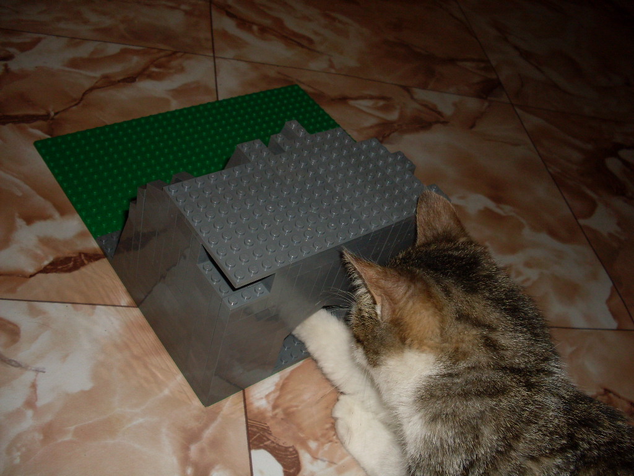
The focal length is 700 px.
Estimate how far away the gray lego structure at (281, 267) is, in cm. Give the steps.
Edges: (138, 307), (415, 166)
Real size ≈ 21.2 cm
Apparent size = sqrt((415 - 138)^2 + (307 - 166)^2) = 311 px
Distance from the camera = focal length * real size / apparent size = 700 * 21.2 / 311 = 47.7 cm
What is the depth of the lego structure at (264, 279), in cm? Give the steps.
Edges: (139, 310), (415, 171)
Real size ≈ 21.2 cm
Apparent size = sqrt((415 - 139)^2 + (310 - 171)^2) = 309 px
Distance from the camera = focal length * real size / apparent size = 700 * 21.2 / 309 = 48.0 cm
